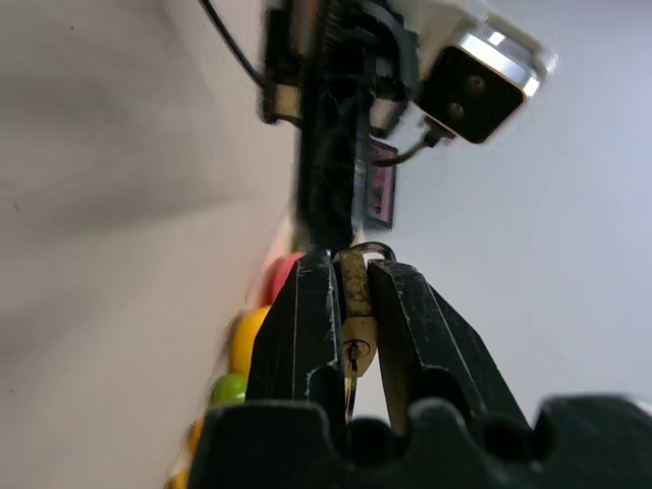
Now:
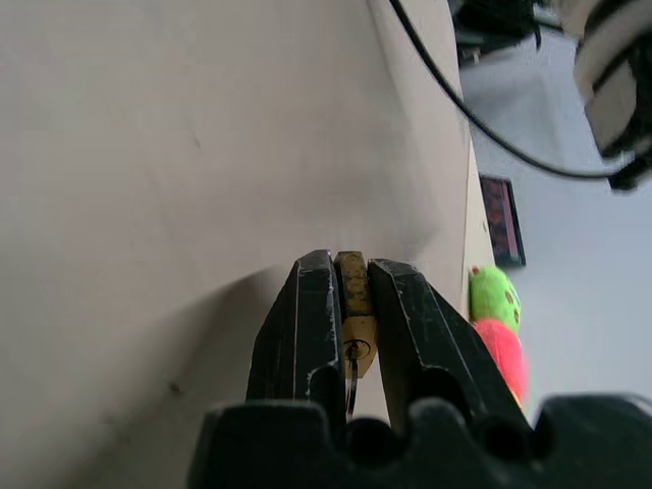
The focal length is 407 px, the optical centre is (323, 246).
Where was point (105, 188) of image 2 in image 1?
out of view
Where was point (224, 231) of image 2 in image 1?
out of view
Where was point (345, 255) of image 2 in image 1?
on the gripper
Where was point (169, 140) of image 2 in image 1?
out of view
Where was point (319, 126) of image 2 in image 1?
out of view
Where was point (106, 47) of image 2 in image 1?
out of view
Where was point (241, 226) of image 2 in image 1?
out of view
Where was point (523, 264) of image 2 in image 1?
[389, 227]
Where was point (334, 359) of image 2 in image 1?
on the gripper
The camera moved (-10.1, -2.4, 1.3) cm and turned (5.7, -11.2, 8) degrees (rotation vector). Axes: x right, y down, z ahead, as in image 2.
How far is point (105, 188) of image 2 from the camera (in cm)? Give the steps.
Same point in image 1: out of view, so can't triangulate
Depth by eye ≈ 6.8 cm
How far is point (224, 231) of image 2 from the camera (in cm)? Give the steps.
Same point in image 1: out of view, so can't triangulate
Depth by eye ≈ 9.5 cm
